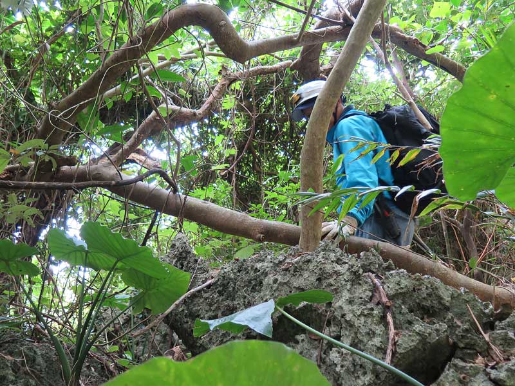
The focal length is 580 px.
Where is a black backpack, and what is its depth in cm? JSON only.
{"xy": [410, 137], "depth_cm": 270.7}
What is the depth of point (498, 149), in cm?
147.9
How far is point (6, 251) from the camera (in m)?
1.846
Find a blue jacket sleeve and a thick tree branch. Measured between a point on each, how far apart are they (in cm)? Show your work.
Blue jacket sleeve: pixel (355, 165), depth ~ 255.5 cm
Thick tree branch: pixel (224, 42), depth ~ 242.1 cm
Difference across the image ~ 75.9 cm
Depth difference = 255.5 - 242.1 = 13.4 cm
Distance = sqrt(difference across the image**2 + depth difference**2) = sqrt(75.9**2 + 13.4**2) = 77.1 cm
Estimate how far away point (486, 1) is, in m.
3.283
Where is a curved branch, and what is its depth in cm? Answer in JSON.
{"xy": [189, 113], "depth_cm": 318.2}
